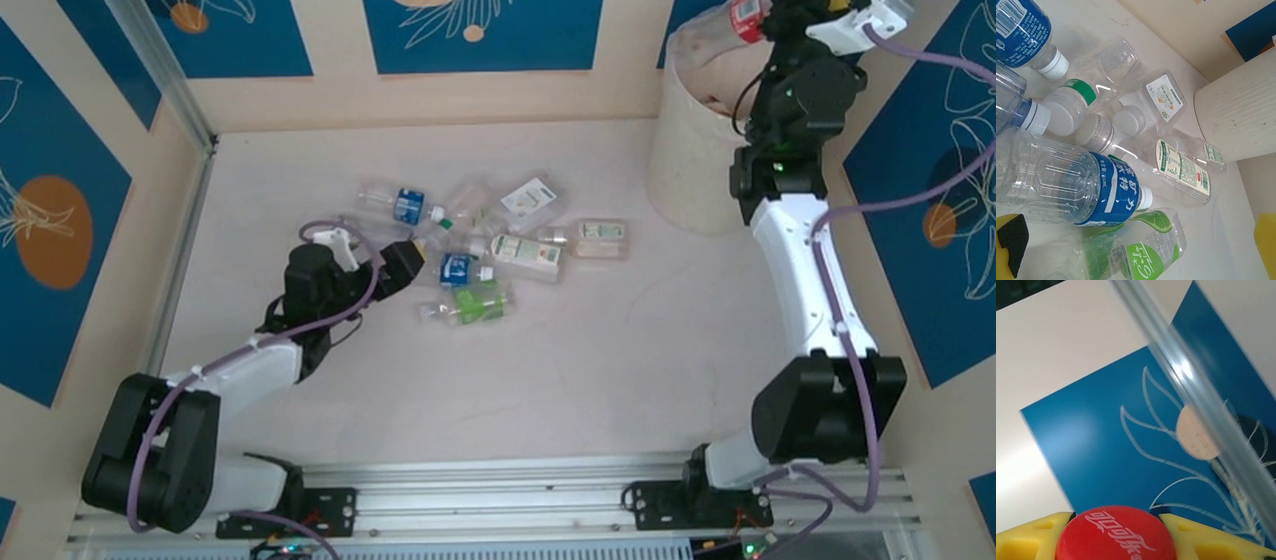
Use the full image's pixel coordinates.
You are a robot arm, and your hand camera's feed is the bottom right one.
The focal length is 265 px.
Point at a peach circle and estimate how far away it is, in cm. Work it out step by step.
Pixel: (1191, 433)
Edges: (1179, 413), (1207, 460)
Size in pixels = sqrt((1207 - 1179)^2 + (460 - 413)^2) = 55 px
True size: about 9.1 cm
Distance = focal length * true size / size in pixels = 265 * 9.1 / 55 = 43.8 cm
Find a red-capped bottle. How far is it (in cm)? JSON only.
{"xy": [1115, 548], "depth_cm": 6.6}
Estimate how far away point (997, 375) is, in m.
0.442
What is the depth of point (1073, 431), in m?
0.433
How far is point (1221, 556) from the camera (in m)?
0.072
